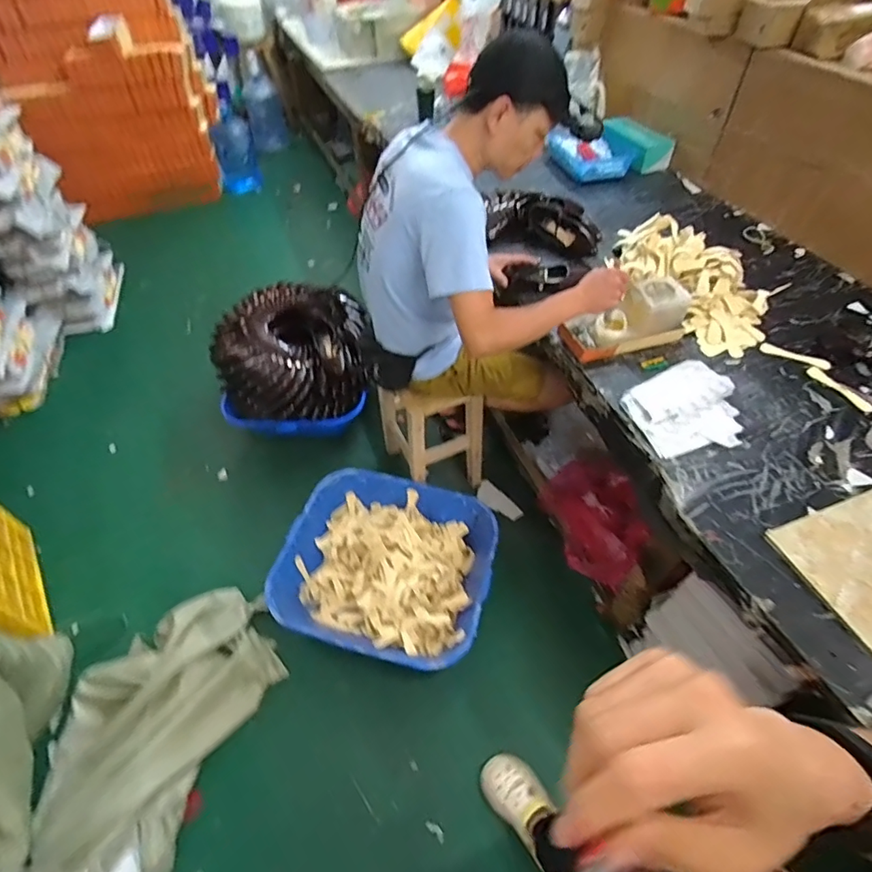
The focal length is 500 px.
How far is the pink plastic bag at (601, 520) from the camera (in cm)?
142.5
